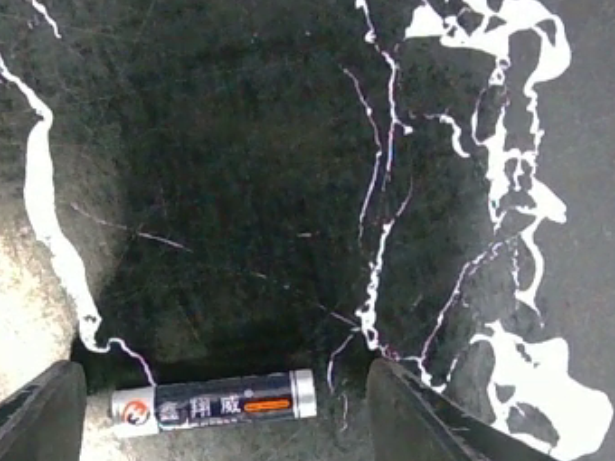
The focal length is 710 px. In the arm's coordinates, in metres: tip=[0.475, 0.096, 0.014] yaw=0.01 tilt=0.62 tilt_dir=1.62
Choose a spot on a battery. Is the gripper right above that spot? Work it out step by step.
Battery: at (279, 395)
Going straight down, the gripper lands at: (228, 381)
Error right in the image ~ 0.010 m
Error up in the image ~ -0.001 m
Image right, in the arm's axes = (cos(yaw), sin(yaw)) = (cos(0.01), sin(0.01)) = (1.000, 0.010)
Image up, in the arm's axes = (-sin(yaw), cos(yaw)) = (-0.010, 1.000)
Move = error right * image right + error up * image up = 0.010 * (1.000, 0.010) + (-0.001) * (-0.010, 1.000) = (0.010, -0.001) m
Target = tip + move = (0.475, 0.096) + (0.010, -0.001) = (0.485, 0.095) m
Distance to move = sqrt(0.010**2 + (-0.001)**2) = 0.010 m
Lined up (within 0.02 m)? 0.010 < 0.02, so yes
